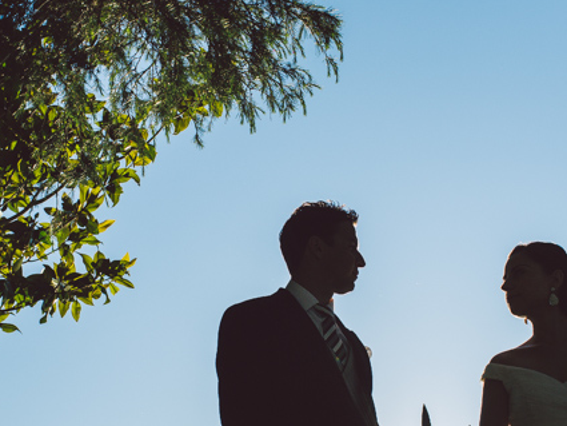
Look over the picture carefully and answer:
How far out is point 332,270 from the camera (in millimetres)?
3554

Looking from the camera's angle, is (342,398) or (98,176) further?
(98,176)

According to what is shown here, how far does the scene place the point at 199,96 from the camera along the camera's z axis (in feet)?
14.9

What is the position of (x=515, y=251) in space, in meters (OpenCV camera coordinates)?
(1.03, 0.17, 4.20)

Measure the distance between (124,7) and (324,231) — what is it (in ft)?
4.68

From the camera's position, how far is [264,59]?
445cm

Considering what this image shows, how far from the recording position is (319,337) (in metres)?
3.29

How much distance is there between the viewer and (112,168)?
21.7 ft

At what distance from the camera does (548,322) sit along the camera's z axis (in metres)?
4.08

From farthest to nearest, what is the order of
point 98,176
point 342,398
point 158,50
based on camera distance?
point 98,176 → point 158,50 → point 342,398

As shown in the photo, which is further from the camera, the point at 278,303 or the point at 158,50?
the point at 158,50

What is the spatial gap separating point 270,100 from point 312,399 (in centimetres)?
179

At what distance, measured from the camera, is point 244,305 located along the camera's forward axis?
3.35 metres

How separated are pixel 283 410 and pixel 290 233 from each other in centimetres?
78

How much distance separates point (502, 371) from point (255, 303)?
119cm

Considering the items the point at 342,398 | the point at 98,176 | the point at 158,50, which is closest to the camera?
the point at 342,398

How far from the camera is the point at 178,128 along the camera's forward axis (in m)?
5.55

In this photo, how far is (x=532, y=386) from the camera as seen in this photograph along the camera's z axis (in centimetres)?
378

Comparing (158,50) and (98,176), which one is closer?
(158,50)

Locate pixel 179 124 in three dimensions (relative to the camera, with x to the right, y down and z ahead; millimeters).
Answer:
(-575, -483, 5267)

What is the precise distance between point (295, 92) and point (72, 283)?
114 inches

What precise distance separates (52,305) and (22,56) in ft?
9.04

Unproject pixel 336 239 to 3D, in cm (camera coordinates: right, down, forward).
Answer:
(20, 10, 357)
